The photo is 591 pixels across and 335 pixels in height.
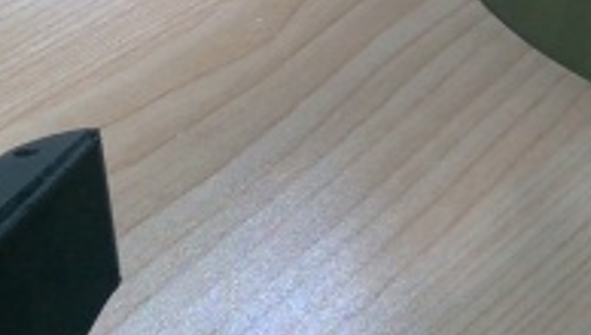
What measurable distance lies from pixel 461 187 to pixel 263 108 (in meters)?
0.050

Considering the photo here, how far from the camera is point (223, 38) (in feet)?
0.558

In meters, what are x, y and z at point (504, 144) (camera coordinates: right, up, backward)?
(0.048, 0.005, -0.149)

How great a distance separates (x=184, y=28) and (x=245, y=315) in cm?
7.9

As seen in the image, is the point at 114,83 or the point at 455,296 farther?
the point at 114,83

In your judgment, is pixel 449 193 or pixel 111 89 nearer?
pixel 449 193

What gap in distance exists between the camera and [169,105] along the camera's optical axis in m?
0.160

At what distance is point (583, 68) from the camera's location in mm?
155

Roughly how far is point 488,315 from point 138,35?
0.358ft

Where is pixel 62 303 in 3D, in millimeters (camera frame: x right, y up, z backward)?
(-29, -17, -86)

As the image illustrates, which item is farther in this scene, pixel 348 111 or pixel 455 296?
pixel 348 111

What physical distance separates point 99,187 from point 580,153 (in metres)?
0.106

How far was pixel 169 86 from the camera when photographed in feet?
0.533

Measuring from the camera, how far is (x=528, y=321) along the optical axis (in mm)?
126

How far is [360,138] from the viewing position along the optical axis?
152 mm

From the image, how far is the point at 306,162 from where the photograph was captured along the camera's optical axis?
14.9cm

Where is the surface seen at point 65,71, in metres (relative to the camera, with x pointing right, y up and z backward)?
(-0.055, 0.023, -0.167)

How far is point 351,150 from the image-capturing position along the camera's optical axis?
150 millimetres

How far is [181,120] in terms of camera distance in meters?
0.157

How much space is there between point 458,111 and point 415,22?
3.0 cm

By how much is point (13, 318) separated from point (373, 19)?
121 millimetres
